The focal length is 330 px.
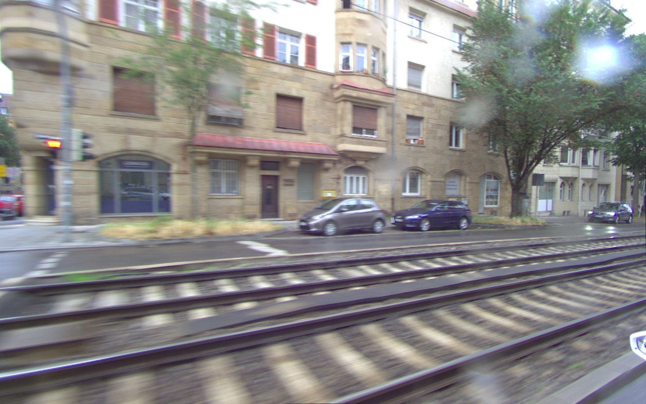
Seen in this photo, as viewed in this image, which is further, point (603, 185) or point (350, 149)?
point (603, 185)

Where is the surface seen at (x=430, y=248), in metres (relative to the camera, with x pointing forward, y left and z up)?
(9.99, -3.17, -1.29)

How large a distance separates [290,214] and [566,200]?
28989mm

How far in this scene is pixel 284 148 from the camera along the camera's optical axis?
638 inches

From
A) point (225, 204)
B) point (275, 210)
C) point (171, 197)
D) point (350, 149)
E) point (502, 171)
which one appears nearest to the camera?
point (171, 197)

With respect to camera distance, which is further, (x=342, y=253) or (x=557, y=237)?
(x=557, y=237)

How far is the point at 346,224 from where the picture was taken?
1355 cm

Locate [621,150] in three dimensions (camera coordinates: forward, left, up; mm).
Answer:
(30352, -27124, 4751)

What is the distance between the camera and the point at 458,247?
9810 millimetres

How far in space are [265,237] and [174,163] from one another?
20.1ft

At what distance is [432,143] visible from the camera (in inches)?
877

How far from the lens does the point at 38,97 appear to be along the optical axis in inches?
474

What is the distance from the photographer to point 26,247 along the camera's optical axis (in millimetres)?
8329

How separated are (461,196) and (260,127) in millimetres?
15400

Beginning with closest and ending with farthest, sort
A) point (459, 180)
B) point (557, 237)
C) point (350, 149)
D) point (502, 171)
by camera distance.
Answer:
point (557, 237)
point (350, 149)
point (459, 180)
point (502, 171)

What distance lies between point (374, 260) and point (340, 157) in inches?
439

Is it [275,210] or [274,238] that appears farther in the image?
[275,210]

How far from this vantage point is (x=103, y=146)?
13.1 metres

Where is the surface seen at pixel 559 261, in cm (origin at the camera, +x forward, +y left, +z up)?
(841, -593, -139)

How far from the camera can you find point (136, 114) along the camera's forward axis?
13537 millimetres

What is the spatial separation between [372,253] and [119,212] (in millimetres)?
10983

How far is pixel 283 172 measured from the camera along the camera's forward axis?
17.1 meters

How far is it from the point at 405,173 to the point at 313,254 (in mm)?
14960
